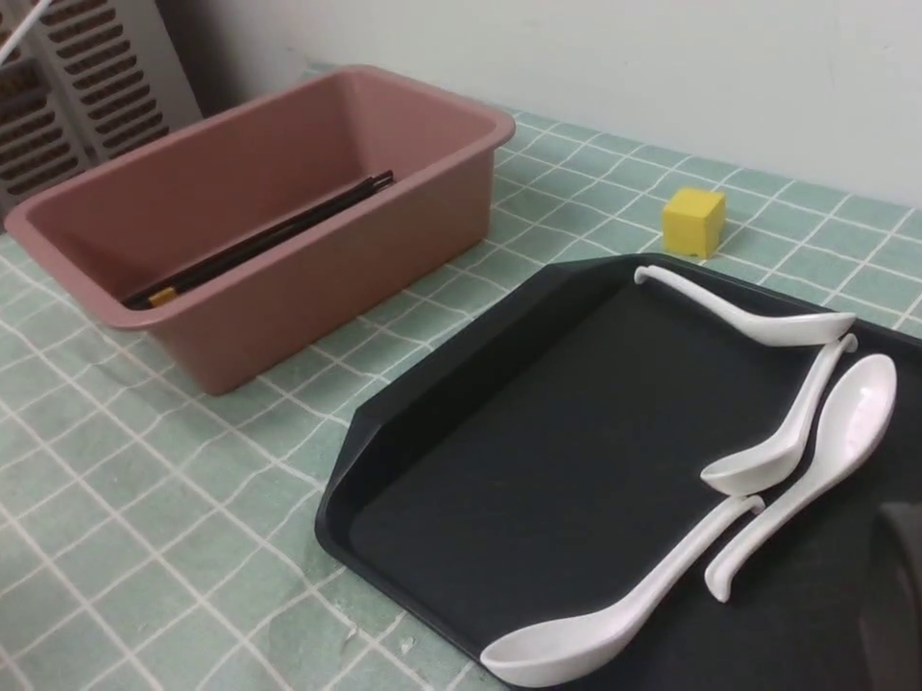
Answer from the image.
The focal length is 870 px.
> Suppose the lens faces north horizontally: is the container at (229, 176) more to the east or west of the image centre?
West
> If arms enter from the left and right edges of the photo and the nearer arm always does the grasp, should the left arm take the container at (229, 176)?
Yes
